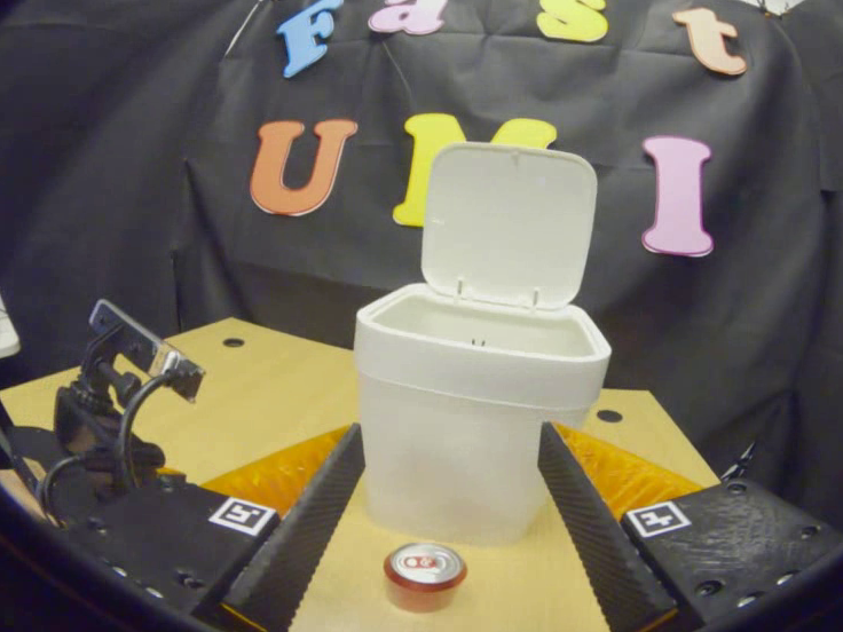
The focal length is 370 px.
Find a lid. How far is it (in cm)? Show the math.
Location: (512, 194)
Endpoints: (425, 214), (590, 235)
Size in pixels = √((590 − 425)² + (235 − 214)²) = 166 px
Actual size ≈ 19.3 cm
Distance from the camera = focal length × actual size ÷ size in pixels = 370 × 19.3 ÷ 166 = 43.0 cm
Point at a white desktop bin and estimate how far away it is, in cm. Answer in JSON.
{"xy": [481, 354], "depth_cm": 24.3}
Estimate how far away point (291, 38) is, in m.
0.84
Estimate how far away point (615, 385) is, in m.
0.79
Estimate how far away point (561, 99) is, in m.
0.75
